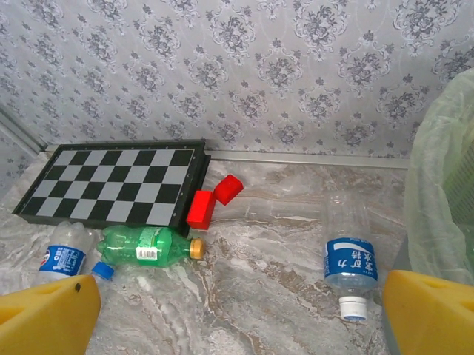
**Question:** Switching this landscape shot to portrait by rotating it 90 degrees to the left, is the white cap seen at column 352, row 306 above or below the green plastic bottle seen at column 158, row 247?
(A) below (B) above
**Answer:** B

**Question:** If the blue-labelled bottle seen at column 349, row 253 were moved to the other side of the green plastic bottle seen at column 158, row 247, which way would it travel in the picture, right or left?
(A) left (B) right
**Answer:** A

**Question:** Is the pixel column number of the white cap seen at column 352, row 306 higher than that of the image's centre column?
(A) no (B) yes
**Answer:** B

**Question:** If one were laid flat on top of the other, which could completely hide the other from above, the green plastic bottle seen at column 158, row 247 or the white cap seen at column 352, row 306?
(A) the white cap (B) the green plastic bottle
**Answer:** B

